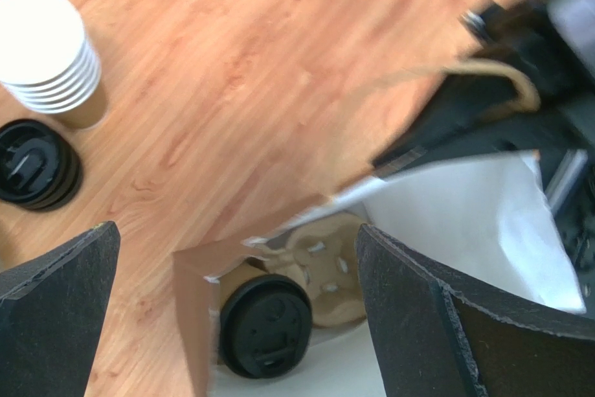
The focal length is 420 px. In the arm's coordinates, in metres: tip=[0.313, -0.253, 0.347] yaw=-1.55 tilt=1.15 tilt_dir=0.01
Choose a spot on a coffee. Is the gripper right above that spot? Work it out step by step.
Coffee: pixel (266, 326)
Going straight down, the gripper lands at: (230, 273)
Gap right in the picture: about 0.029 m
Gap up in the picture: about -0.043 m
Picture right, in the arm's axes = (cos(yaw), sin(yaw)) = (cos(-1.55), sin(-1.55)) = (0.021, -1.000)
Picture up, in the arm's axes = (-sin(yaw), cos(yaw)) = (1.000, 0.021)
Move = gap right * picture right + gap up * picture up = 0.029 * (0.021, -1.000) + (-0.043) * (1.000, 0.021) = (-0.042, -0.030) m
Goal = tip + move = (0.313, -0.253) + (-0.042, -0.030) = (0.271, -0.283) m
Distance to move = sqrt((-0.042)^2 + (-0.030)^2) = 0.052 m
Lined up (within 0.02 m)? 0.052 >= 0.02, so no
